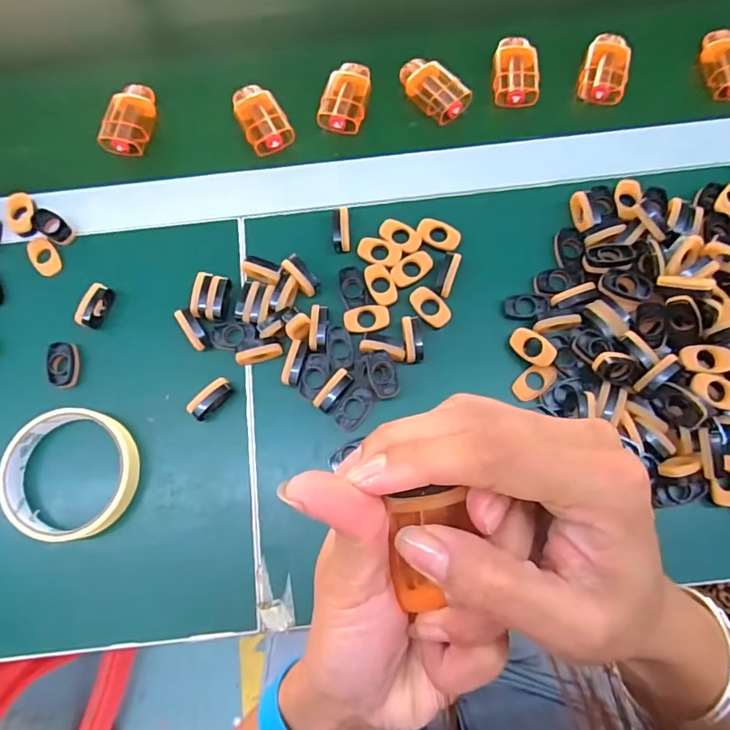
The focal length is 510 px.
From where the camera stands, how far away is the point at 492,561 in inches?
5.88

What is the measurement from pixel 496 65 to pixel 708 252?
22.4cm

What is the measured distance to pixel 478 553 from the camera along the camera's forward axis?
0.15 m

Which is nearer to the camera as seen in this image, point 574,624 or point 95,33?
point 574,624

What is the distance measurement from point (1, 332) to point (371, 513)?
1.199ft

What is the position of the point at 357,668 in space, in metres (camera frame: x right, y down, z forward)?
(-0.002, 0.101, 0.171)

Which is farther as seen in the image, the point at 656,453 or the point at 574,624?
the point at 656,453

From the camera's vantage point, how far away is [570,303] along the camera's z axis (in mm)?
363

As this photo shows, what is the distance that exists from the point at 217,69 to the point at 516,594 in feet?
3.39

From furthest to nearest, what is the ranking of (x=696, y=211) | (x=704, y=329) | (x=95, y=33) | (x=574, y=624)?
(x=95, y=33) > (x=696, y=211) > (x=704, y=329) > (x=574, y=624)

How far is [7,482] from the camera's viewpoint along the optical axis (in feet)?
1.13

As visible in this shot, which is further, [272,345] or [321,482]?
[272,345]

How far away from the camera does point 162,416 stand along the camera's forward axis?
1.192 ft

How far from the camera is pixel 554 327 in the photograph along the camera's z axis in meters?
0.36

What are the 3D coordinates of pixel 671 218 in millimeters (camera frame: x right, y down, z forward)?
(222, -106, 372)

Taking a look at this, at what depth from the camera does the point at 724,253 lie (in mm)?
343

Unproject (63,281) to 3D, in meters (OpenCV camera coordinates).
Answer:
(-0.232, -0.064, 0.395)

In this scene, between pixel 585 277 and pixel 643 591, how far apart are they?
26.3 centimetres

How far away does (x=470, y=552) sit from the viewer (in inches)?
5.95

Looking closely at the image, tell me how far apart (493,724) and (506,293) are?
0.30 metres

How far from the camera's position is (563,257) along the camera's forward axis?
0.38 m

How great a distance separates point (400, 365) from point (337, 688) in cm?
22.4

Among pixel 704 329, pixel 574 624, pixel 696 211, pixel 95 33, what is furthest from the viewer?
pixel 95 33
